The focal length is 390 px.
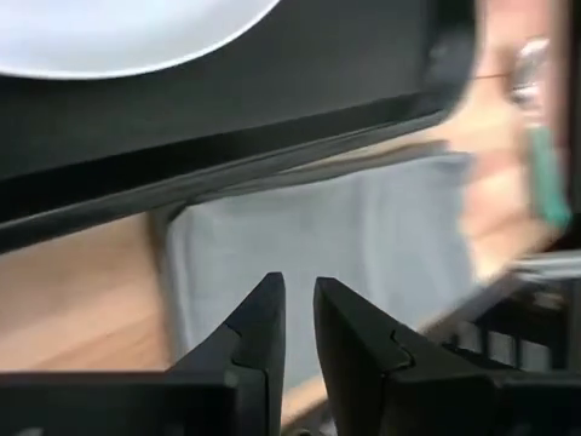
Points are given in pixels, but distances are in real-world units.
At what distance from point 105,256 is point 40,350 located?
5.1cm

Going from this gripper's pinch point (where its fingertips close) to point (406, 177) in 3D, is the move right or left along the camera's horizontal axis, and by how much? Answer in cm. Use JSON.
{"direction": "right", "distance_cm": 8.0}

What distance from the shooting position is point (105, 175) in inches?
6.62

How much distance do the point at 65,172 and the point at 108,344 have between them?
90 mm

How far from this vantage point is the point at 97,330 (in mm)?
188

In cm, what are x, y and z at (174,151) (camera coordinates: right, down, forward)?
(-5.6, -3.2, 18.8)

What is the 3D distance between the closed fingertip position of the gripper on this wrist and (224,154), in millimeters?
114

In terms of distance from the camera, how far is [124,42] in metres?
0.160

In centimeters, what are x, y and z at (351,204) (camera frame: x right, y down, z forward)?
(3.9, -0.9, 26.0)

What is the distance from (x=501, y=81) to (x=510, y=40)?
48 millimetres

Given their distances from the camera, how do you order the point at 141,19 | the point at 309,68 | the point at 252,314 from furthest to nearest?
the point at 309,68 > the point at 141,19 > the point at 252,314

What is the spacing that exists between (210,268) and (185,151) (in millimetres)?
60

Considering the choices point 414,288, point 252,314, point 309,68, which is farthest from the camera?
point 414,288

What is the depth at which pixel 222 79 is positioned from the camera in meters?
0.202

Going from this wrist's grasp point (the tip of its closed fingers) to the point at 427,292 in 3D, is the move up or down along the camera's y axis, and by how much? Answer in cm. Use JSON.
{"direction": "down", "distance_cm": 3.8}

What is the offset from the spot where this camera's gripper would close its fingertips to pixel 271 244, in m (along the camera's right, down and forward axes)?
(-0.014, -0.005, 0.113)

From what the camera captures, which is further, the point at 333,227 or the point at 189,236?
the point at 333,227

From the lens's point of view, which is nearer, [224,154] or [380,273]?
[224,154]

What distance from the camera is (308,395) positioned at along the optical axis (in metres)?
0.233

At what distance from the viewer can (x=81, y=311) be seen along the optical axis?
18.3 centimetres

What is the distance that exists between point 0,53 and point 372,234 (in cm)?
22.4

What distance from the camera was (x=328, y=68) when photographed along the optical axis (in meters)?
0.245

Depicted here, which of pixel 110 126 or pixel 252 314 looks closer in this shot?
pixel 252 314

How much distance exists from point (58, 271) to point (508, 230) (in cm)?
39.8

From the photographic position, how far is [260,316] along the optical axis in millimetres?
77

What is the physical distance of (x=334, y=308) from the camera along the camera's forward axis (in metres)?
0.084

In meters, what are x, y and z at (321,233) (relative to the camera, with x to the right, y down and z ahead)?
(0.019, 0.009, 0.246)
